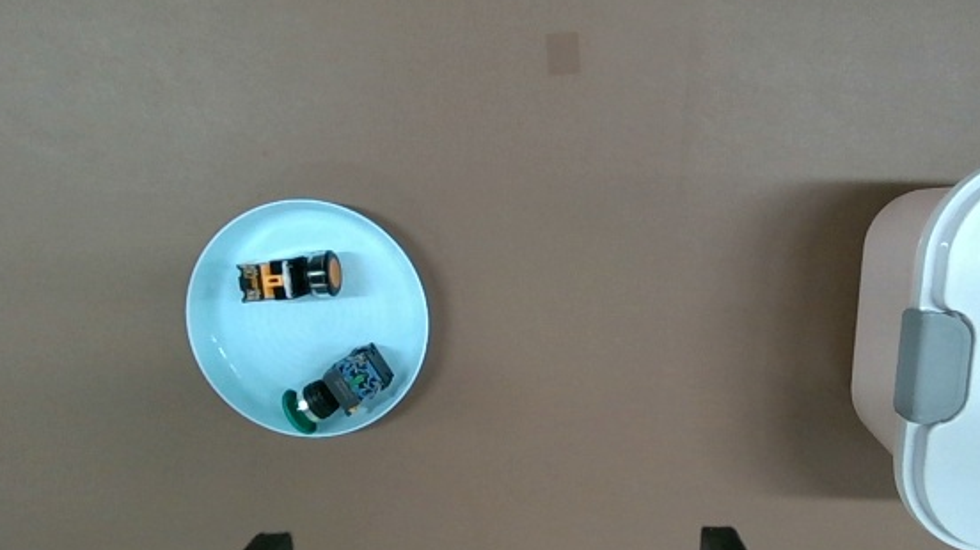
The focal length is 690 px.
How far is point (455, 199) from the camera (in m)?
0.52
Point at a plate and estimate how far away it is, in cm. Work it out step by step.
Location: (258, 350)
Opposite edges: (187, 319), (426, 319)
Size in pixels = 426 - 187 = 239 px
Actual size ~ 18.3 cm
Distance from the camera = focal length * actual size / size in pixels = 690 * 18.3 / 239 = 52.8 cm
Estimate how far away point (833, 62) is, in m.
0.50
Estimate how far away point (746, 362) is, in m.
0.54
